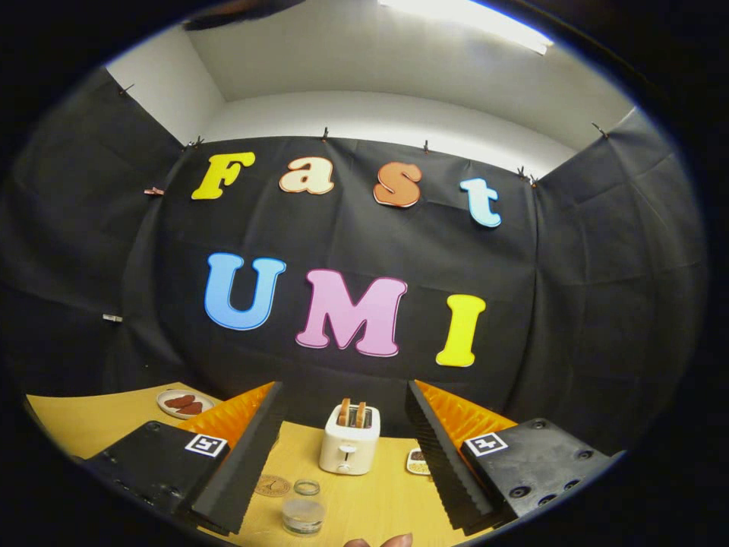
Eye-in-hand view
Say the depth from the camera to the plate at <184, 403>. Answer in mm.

539 mm

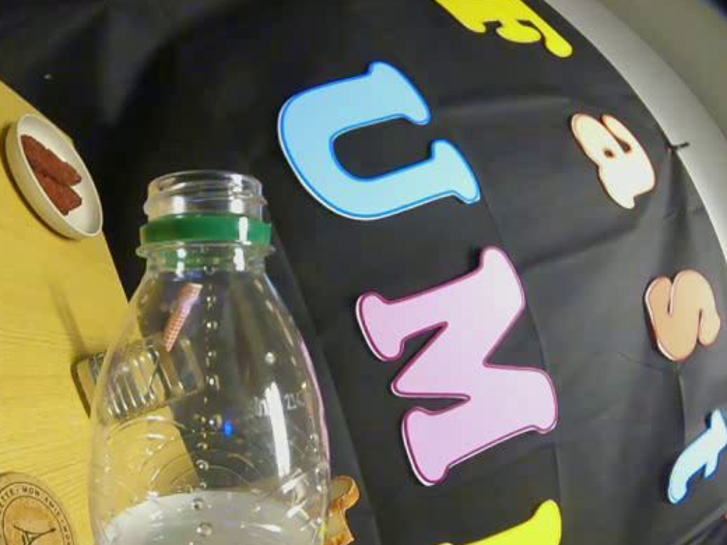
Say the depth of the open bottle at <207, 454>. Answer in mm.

82 mm

